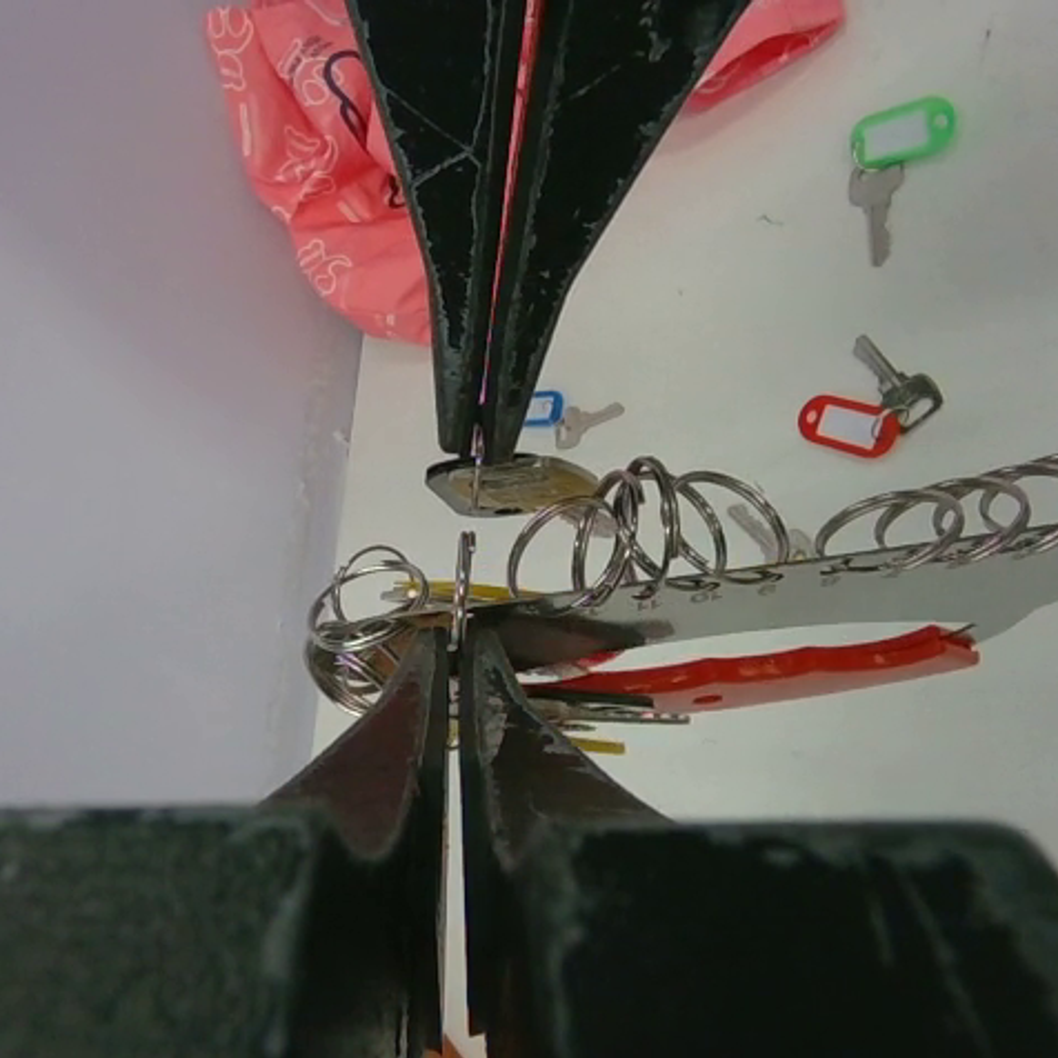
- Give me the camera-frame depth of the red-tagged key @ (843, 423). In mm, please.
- The camera is 379 millimeters from the red-tagged key @ (843, 423).
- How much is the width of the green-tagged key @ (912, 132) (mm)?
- Roughly 25 millimeters.
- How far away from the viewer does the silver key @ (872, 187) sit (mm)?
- I'd say 390 millimeters.
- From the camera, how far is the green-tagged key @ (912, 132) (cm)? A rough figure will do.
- Looks like 37 centimeters.
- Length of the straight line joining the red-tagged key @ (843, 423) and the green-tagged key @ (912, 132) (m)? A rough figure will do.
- Looks like 0.13 meters.
